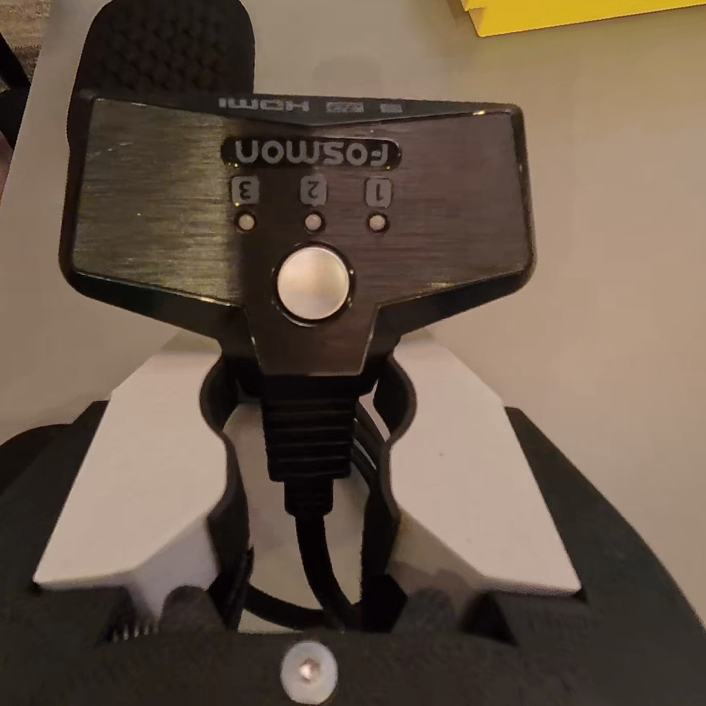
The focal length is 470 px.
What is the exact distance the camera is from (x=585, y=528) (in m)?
0.073

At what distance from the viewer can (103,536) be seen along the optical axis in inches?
2.52

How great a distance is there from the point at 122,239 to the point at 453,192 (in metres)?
0.070

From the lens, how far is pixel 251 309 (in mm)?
95

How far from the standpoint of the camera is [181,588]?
0.058 metres

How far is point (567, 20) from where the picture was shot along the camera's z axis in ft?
1.211

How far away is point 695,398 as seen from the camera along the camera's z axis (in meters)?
0.265

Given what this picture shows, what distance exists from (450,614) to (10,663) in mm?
52

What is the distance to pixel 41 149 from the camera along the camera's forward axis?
0.311 meters

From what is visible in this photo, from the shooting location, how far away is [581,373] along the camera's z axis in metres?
0.268

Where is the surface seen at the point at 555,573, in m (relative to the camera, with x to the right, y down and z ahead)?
(0.027, 0.030, 0.067)

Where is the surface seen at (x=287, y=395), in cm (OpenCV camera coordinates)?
(-1.5, 0.9, 10.3)

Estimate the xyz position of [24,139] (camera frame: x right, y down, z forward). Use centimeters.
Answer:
(-24.0, -15.5, 31.4)

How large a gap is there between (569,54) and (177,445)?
1.361 ft

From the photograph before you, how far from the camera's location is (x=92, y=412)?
85 mm
